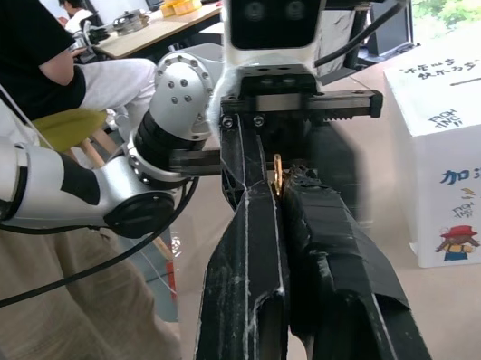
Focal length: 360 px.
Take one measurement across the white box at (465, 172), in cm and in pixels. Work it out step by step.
Real size ~ 18.3 cm
Endpoints: (459, 56), (471, 263)
Size in the image = sqrt((471 - 459)**2 + (263 - 56)**2) = 207 px
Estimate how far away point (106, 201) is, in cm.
32.1
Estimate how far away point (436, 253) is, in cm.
31.2
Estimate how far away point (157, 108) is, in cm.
28.7
